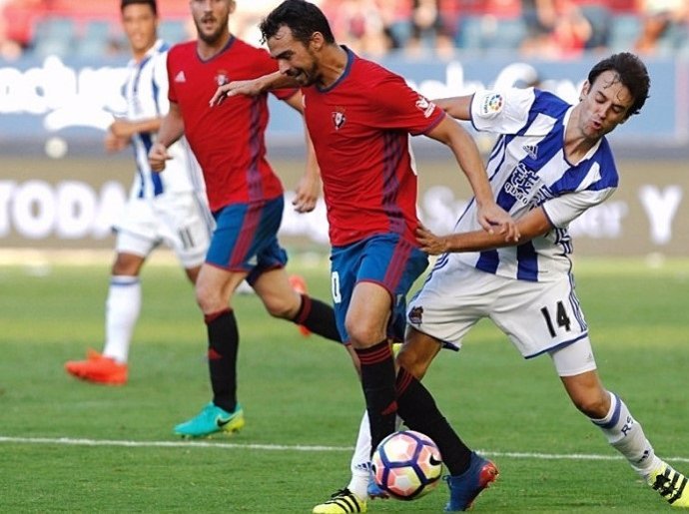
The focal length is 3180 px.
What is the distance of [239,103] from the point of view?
18.0 meters

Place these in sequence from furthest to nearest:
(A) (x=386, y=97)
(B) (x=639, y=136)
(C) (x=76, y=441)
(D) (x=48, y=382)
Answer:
1. (B) (x=639, y=136)
2. (D) (x=48, y=382)
3. (C) (x=76, y=441)
4. (A) (x=386, y=97)

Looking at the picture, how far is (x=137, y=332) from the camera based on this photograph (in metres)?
28.7

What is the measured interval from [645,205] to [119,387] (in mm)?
20587

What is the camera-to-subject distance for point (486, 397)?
2073 cm

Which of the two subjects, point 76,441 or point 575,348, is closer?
point 575,348

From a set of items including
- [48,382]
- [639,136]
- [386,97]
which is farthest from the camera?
[639,136]

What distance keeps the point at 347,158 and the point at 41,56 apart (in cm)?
3870

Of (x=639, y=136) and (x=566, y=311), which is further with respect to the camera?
(x=639, y=136)

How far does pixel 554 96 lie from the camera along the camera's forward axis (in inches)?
543

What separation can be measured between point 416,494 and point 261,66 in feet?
18.5

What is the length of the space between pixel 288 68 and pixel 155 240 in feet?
31.2

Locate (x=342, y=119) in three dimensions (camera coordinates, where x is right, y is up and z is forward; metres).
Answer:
(-0.01, 0.58, 13.28)

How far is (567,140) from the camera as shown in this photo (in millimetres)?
13445

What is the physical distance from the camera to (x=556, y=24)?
53.8 meters

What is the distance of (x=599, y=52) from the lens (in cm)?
5166

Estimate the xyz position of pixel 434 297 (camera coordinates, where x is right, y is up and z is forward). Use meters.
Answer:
(0.39, -0.18, 13.88)

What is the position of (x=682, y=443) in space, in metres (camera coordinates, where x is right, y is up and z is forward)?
(1.79, -0.99, 16.84)

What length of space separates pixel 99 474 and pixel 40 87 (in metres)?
36.8

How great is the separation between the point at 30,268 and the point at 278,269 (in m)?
23.0

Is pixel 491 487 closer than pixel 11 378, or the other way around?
pixel 491 487

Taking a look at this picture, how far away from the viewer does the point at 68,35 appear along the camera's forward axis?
55.2 m

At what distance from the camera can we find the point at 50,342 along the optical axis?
26859 millimetres
